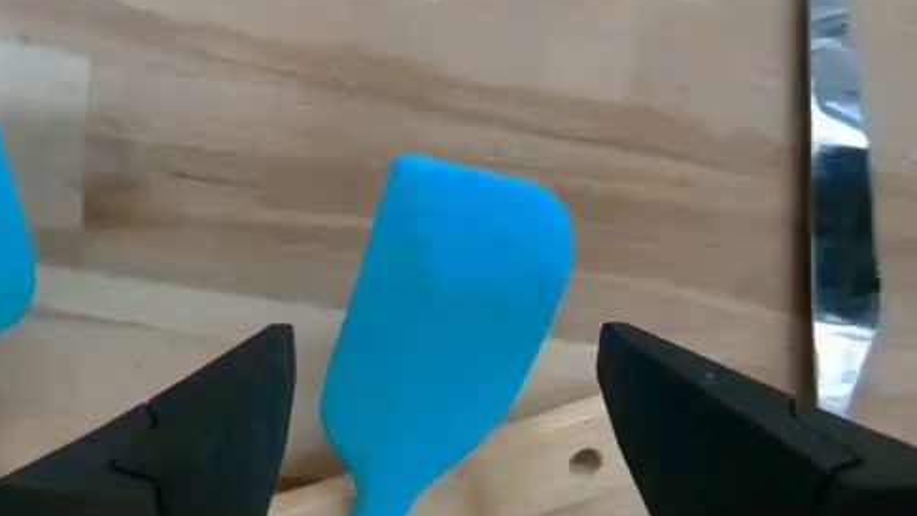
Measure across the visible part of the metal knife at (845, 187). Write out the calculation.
True size ≈ 1.5 cm
Edges: (807, 189), (872, 187)
Size in pixels = √((872 - 807)² + (189 - 187)²) = 65 px
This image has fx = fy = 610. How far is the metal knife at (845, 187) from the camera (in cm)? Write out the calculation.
Depth = focal length · true size / size in pixels = 610 · 1.5 / 65 = 14.1 cm
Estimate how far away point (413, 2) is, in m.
0.12
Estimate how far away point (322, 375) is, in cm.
14.1
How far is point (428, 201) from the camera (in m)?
0.10
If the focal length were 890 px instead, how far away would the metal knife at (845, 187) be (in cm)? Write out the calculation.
Depth = focal length · true size / size in pixels = 890 · 1.5 / 65 = 20.5 cm
